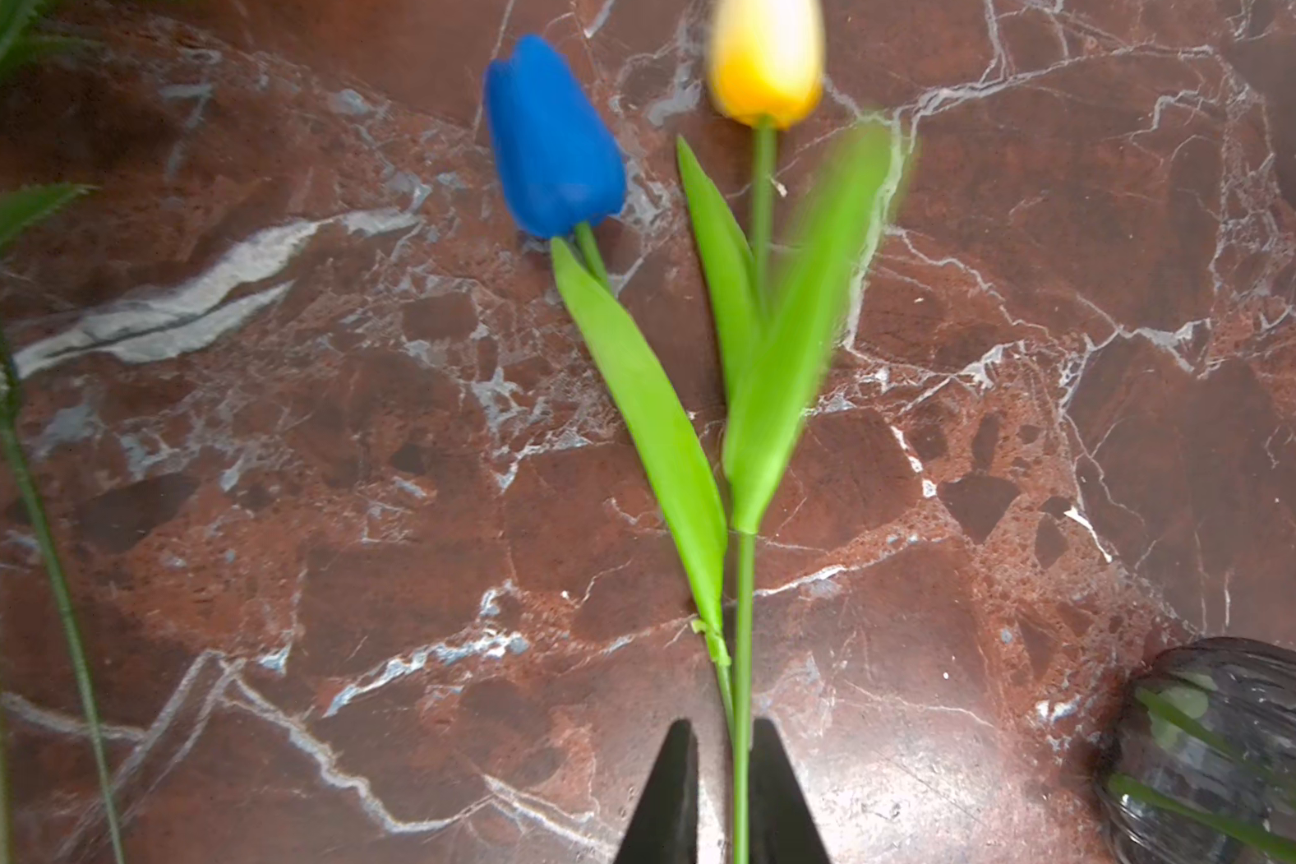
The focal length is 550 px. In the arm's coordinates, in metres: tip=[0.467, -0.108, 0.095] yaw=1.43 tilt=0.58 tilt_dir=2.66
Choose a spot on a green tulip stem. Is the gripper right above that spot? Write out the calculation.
Green tulip stem: at (744, 537)
Spot straight below the gripper: (661, 630)
Offset right in the image ≈ 0.027 m
Offset up in the image ≈ 0.027 m
Image right, in the arm's axes = (cos(yaw), sin(yaw)) = (cos(1.43), sin(1.43)) = (0.140, 0.990)
Image up, in the arm's axes = (-sin(yaw), cos(yaw)) = (-0.990, 0.140)
Move = offset right × image right + offset up × image up = 0.027 × (0.140, 0.990) + 0.027 × (-0.990, 0.140) = (-0.023, 0.031) m
New position = tip + move = (0.467, -0.108) + (-0.023, 0.031) = (0.444, -0.077) m
Distance to move = √((-0.023)² + 0.031²) = 0.039 m
Lined up (within 0.02 m)? 0.039 ≥ 0.02, so no
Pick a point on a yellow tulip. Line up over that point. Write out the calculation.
Yellow tulip: at (766, 40)
Spot straight below the gripper: (661, 630)
Offset right in the image ≈ 0.027 m
Offset up in the image ≈ 0.165 m
Image right, in the arm's axes = (cos(yaw), sin(yaw)) = (cos(1.43), sin(1.43)) = (0.140, 0.990)
Image up, in the arm's axes = (-sin(yaw), cos(yaw)) = (-0.990, 0.140)
Move = offset right × image right + offset up × image up = 0.027 × (0.140, 0.990) + 0.165 × (-0.990, 0.140) = (-0.160, 0.050) m
New position = tip + move = (0.467, -0.108) + (-0.160, 0.050) = (0.307, -0.058) m
Distance to move = √((-0.160)² + 0.050²) = 0.168 m
Lined up already (within 0.02 m)? 0.168 ≥ 0.02, so no
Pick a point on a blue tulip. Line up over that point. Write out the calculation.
Blue tulip: at (558, 157)
Spot straight below the gripper: (661, 630)
Offset right in the image ≈ -0.031 m
Offset up in the image ≈ 0.123 m
Image right, in the arm's axes = (cos(yaw), sin(yaw)) = (cos(1.43), sin(1.43)) = (0.140, 0.990)
Image up, in the arm's axes = (-sin(yaw), cos(yaw)) = (-0.990, 0.140)
Move = offset right × image right + offset up × image up = -0.031 × (0.140, 0.990) + 0.123 × (-0.990, 0.140) = (-0.126, -0.013) m
New position = tip + move = (0.467, -0.108) + (-0.126, -0.013) = (0.341, -0.121) m
Distance to move = √((-0.126)² + (-0.013)²) = 0.127 m
Lined up already (within 0.02 m)? 0.127 ≥ 0.02, so no
